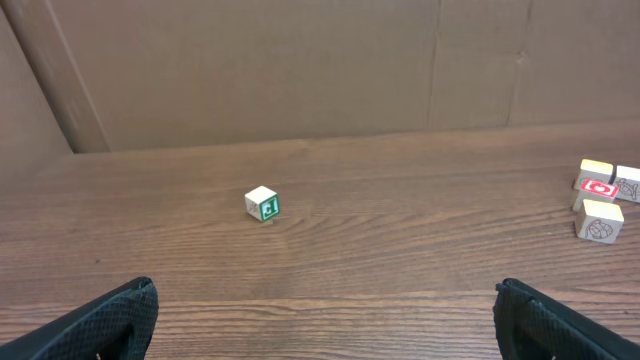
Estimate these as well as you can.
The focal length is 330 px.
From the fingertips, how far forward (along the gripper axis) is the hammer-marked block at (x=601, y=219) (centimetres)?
19.7
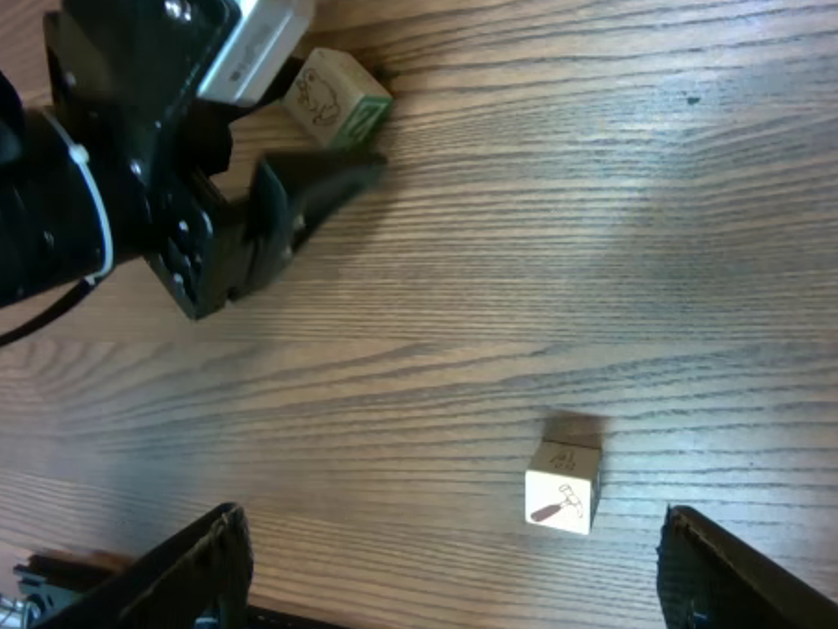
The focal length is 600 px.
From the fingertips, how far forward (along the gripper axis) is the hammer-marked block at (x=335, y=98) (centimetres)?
19.9
